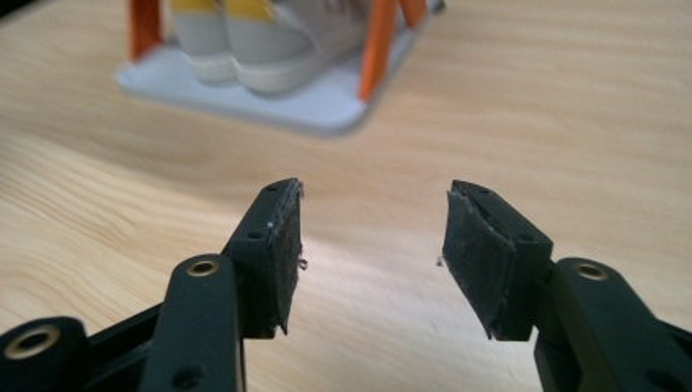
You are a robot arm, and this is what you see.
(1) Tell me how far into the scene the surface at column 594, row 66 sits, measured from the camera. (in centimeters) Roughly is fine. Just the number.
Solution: 26
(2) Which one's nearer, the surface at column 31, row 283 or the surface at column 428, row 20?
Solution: surface at column 31, row 283
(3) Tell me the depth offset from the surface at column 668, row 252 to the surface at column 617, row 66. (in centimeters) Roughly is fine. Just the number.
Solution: 9
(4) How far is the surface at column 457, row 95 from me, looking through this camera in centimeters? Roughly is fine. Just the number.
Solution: 25
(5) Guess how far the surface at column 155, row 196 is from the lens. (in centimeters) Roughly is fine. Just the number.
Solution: 23
